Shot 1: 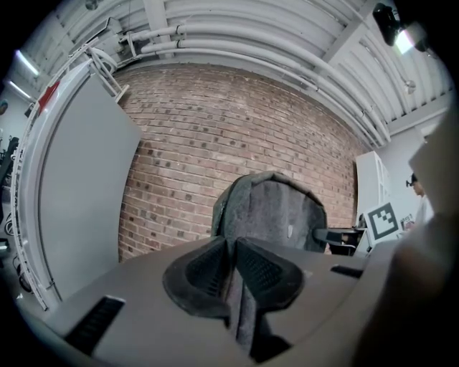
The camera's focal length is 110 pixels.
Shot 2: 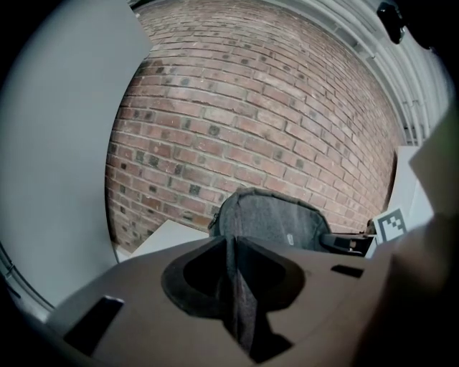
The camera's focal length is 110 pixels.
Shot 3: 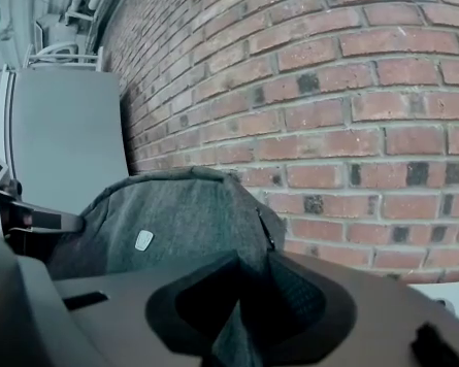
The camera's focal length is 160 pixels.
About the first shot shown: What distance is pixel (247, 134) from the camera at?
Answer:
29.0 in
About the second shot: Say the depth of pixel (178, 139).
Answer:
14.7 in
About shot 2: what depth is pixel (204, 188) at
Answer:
16.1 in
